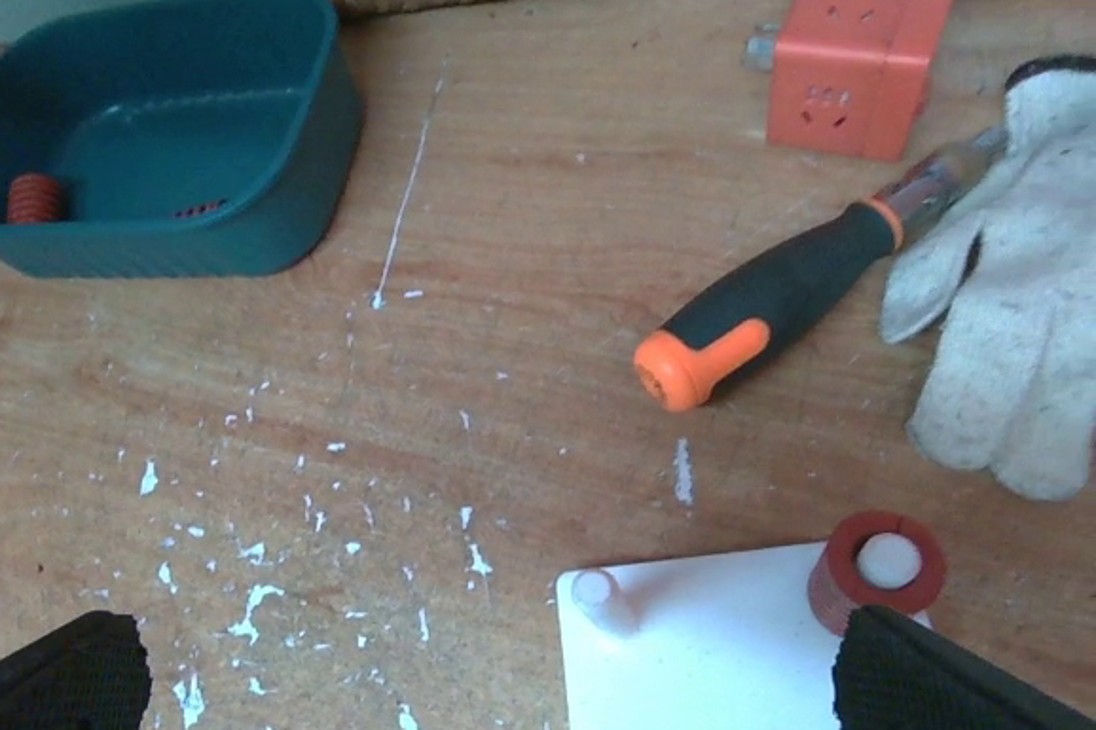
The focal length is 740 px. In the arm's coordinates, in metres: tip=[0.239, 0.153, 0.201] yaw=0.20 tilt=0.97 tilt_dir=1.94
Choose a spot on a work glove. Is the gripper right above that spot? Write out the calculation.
Work glove: pixel (1005, 406)
Spot straight below the gripper: (622, 720)
Offset right in the picture ≈ 0.140 m
Offset up in the picture ≈ 0.098 m
Picture right, in the arm's axes = (cos(yaw), sin(yaw)) = (cos(0.20), sin(0.20)) = (0.980, 0.199)
Picture up, in the arm's axes = (-sin(yaw), cos(yaw)) = (-0.199, 0.980)
Move = offset right × picture right + offset up × picture up = 0.140 × (0.980, 0.199) + 0.098 × (-0.199, 0.980) = (0.118, 0.124) m
Goal = tip + move = (0.239, 0.153) + (0.118, 0.124) = (0.357, 0.277) m
Distance to move = √(0.118² + 0.124²) = 0.171 m
Lined up (within 0.02 m)? 0.171 ≥ 0.02, so no
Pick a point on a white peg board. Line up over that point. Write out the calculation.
White peg board: pixel (702, 715)
Spot straight below the gripper: (622, 720)
Offset right in the picture ≈ 0.026 m
Offset up in the picture ≈ 0.002 m
Picture right, in the arm's axes = (cos(yaw), sin(yaw)) = (cos(0.20), sin(0.20)) = (0.980, 0.199)
Picture up, in the arm's axes = (-sin(yaw), cos(yaw)) = (-0.199, 0.980)
Move = offset right × picture right + offset up × picture up = 0.026 × (0.980, 0.199) + 0.002 × (-0.199, 0.980) = (0.025, 0.007) m
Goal = tip + move = (0.239, 0.153) + (0.025, 0.007) = (0.264, 0.160) m
Distance to move = √(0.025² + 0.007²) = 0.026 m
Lined up already (within 0.02 m)? 0.026 ≥ 0.02, so no
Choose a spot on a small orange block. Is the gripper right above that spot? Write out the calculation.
Small orange block: pixel (858, 40)
Spot straight below the gripper: (622, 720)
Offset right in the picture ≈ 0.116 m
Offset up in the picture ≈ 0.242 m
Picture right, in the arm's axes = (cos(yaw), sin(yaw)) = (cos(0.20), sin(0.20)) = (0.980, 0.199)
Picture up, in the arm's axes = (-sin(yaw), cos(yaw)) = (-0.199, 0.980)
Move = offset right × picture right + offset up × picture up = 0.116 × (0.980, 0.199) + 0.242 × (-0.199, 0.980) = (0.066, 0.260) m
Goal = tip + move = (0.239, 0.153) + (0.066, 0.260) = (0.305, 0.413) m
Distance to move = √(0.066² + 0.260²) = 0.268 m
Lined up (within 0.02 m)? 0.268 ≥ 0.02, so no
